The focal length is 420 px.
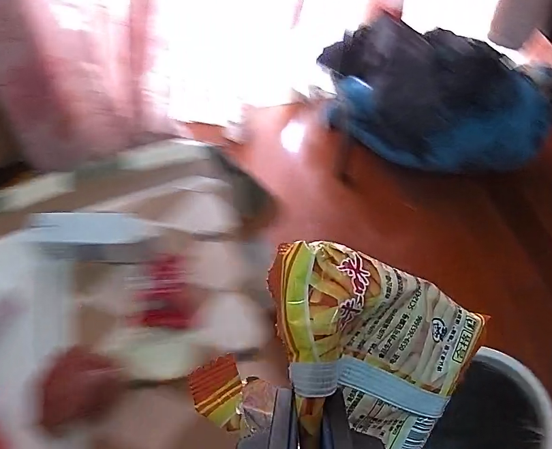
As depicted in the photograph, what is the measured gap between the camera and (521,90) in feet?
2.989

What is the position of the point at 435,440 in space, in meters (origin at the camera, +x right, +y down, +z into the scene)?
(0.271, 0.360, 0.600)

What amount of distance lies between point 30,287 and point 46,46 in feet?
2.173

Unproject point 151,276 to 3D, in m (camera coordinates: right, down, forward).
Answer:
(-0.110, 0.044, 0.356)

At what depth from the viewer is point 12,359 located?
304mm

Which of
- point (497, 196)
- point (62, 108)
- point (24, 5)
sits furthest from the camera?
point (497, 196)

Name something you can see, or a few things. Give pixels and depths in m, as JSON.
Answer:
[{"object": "round white-rimmed bin", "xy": [540, 407], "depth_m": 0.423}]

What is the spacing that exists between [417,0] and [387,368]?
1193 mm

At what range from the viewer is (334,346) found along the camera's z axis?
0.104 m

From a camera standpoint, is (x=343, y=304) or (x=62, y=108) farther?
(x=62, y=108)

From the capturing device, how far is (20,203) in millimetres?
424

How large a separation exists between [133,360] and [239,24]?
87.6cm

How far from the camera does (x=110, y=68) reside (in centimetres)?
86.9

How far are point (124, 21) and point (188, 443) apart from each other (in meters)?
0.848

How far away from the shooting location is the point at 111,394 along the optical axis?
287 mm

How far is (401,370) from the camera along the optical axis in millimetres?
118

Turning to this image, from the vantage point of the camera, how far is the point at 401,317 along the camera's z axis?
11.8 centimetres
